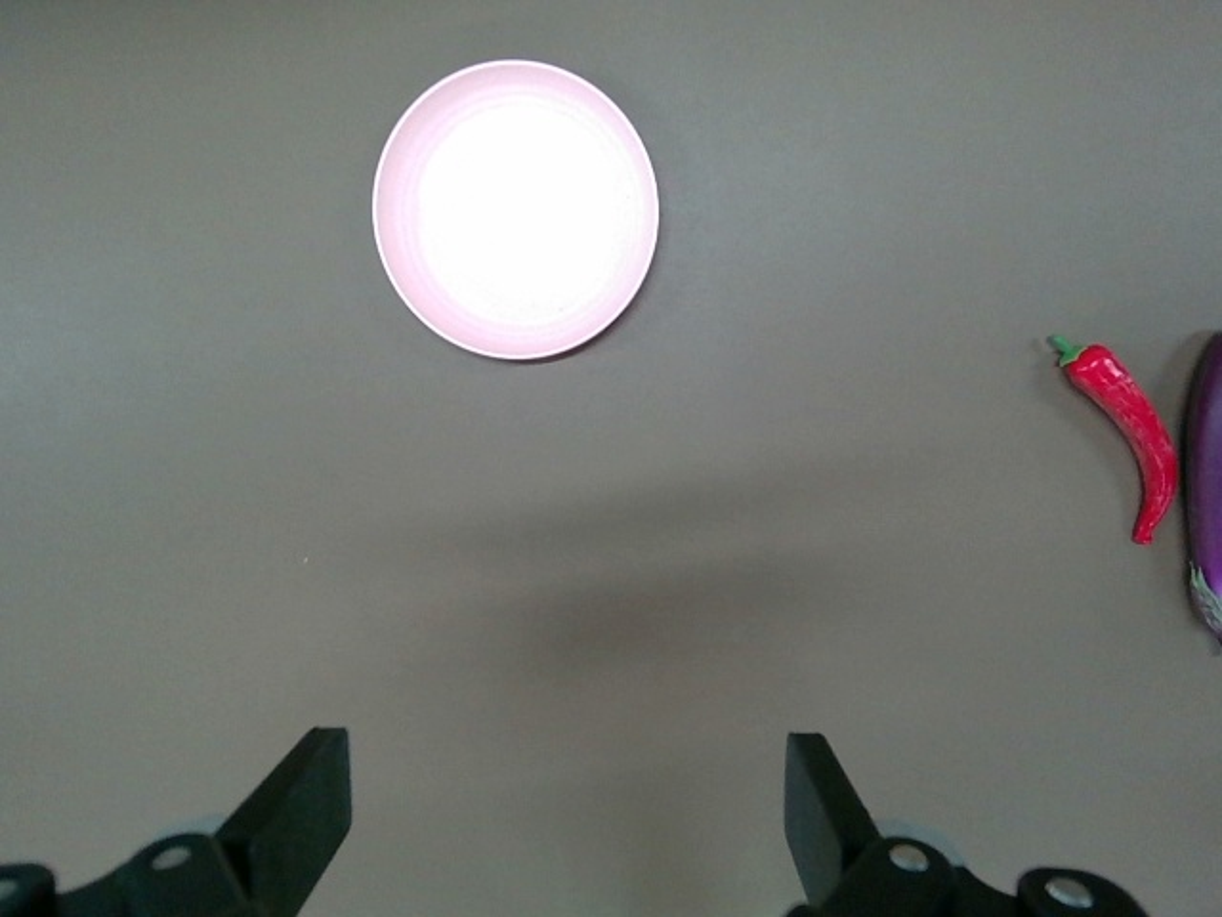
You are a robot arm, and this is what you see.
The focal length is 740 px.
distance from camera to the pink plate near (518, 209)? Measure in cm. 52.4 cm
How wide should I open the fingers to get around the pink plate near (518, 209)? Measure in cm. 19.8 cm
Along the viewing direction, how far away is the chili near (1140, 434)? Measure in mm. 524 mm
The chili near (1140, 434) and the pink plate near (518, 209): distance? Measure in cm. 47.2 cm
